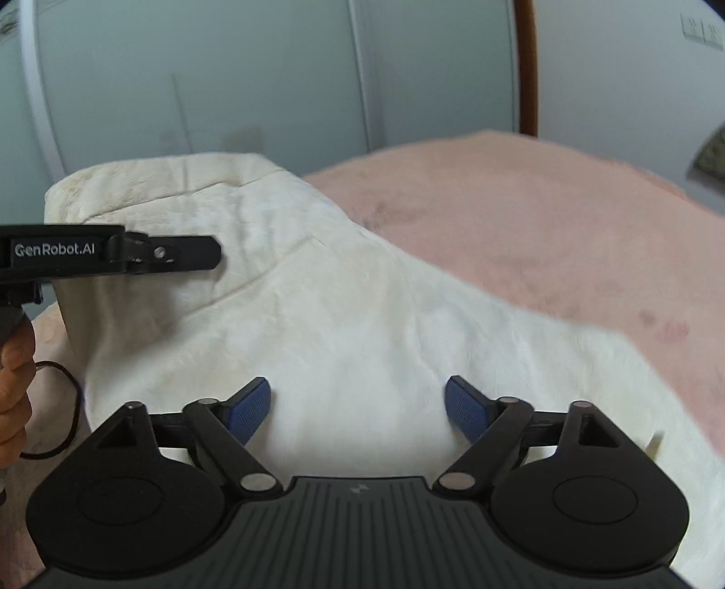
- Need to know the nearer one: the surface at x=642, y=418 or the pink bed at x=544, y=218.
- The surface at x=642, y=418.
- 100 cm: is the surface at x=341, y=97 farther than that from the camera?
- no
